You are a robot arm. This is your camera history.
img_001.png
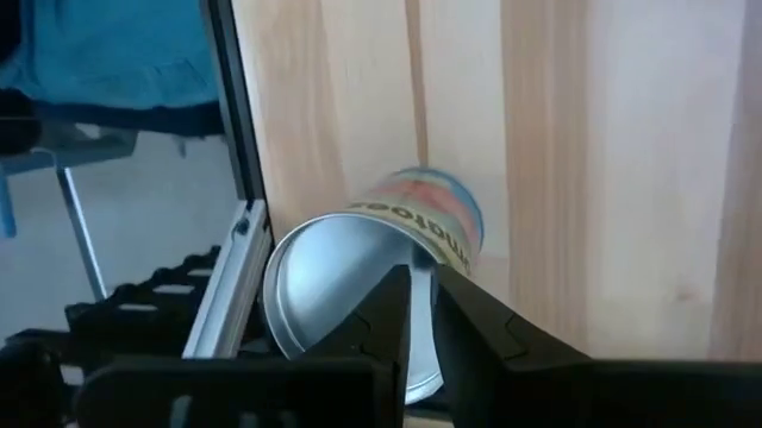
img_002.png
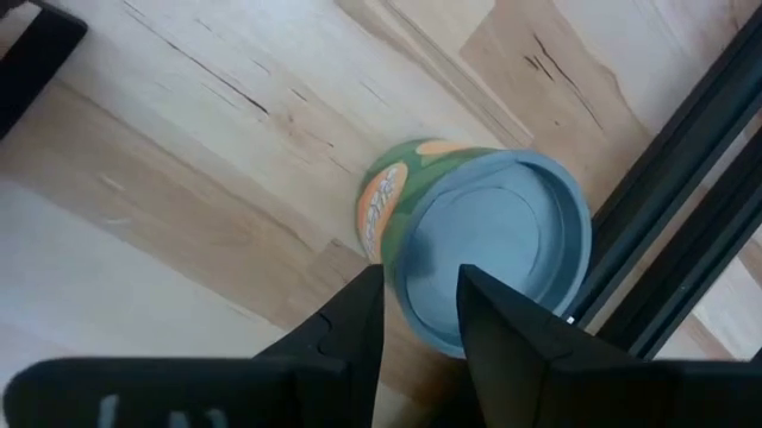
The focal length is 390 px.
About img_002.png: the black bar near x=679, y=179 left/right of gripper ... right
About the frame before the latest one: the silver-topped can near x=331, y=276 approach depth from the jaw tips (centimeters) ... 2.6
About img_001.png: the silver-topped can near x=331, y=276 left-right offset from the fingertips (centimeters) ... left 3.0
